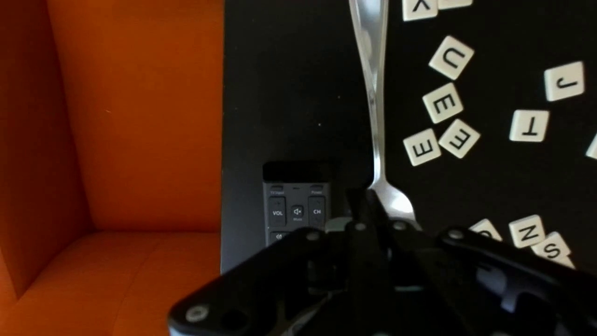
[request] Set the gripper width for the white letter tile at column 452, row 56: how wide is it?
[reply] 1.9 cm.
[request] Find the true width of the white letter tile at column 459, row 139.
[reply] 2.0 cm.
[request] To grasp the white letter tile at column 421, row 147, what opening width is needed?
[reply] 1.9 cm.
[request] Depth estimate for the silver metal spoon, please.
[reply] 19.8 cm.
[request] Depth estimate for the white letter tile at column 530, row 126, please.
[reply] 20.9 cm.
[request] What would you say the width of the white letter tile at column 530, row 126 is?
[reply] 2.1 cm.
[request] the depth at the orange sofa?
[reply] 66.8 cm.
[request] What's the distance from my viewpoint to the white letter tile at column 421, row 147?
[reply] 21.7 cm.
